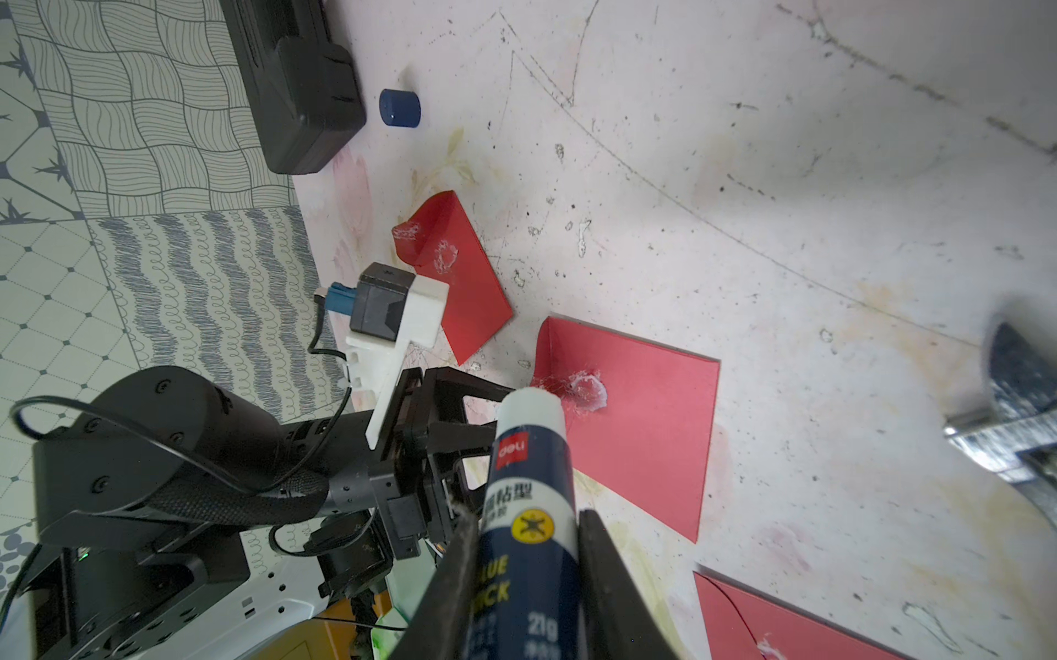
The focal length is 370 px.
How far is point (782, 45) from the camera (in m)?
0.14
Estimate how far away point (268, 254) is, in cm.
64.3
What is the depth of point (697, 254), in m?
0.18
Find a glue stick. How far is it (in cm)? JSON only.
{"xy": [528, 456], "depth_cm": 9.7}
